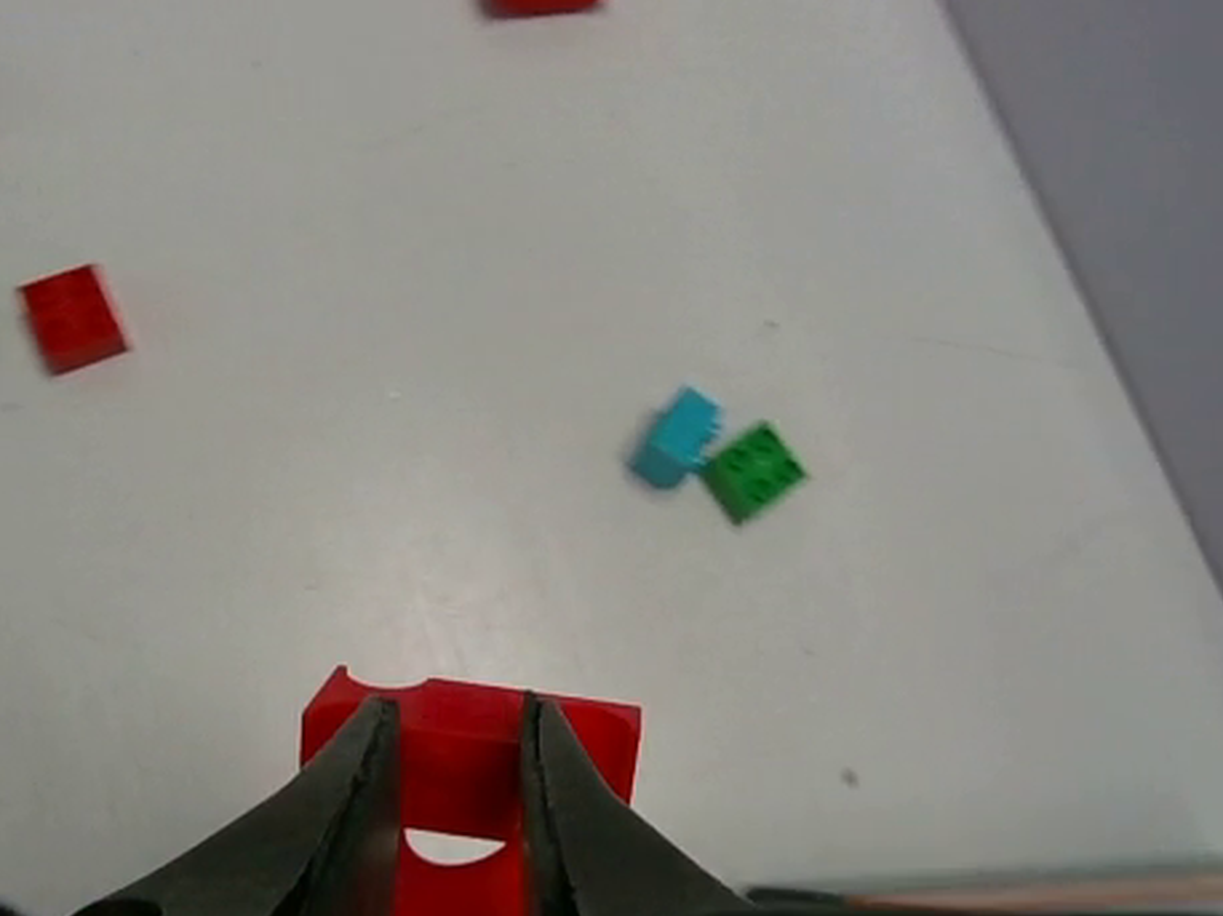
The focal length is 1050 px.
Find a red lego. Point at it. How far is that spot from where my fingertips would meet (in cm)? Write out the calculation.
Where the fingertips would meet: pixel (463, 722), depth ≈ 14.9 cm
Red lego: pixel (70, 316), depth ≈ 40.8 cm
Forward = object depth - fingertip depth = 40.8 - 14.9 = 25.9 cm
Right of the fingertips ≈ -16.5 cm
Down from the fingertips ≈ -13.0 cm
Straight-line distance = √(forward² + right² + down²) = √(25.9² + (-16.5)² + (-13.0)²) = 33.3 cm
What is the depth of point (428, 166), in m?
0.47
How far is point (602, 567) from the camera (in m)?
0.44
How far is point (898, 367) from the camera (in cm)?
49.1
